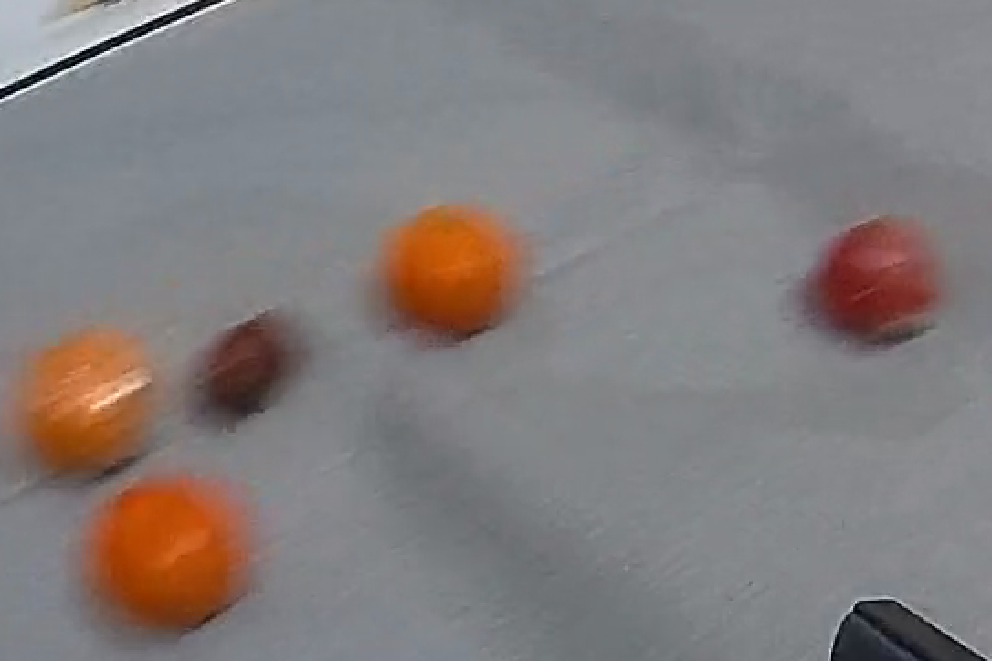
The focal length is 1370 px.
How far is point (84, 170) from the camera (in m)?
0.468
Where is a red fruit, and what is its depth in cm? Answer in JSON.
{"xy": [872, 283], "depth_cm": 34.0}
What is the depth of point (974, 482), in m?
0.299
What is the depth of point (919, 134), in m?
0.396
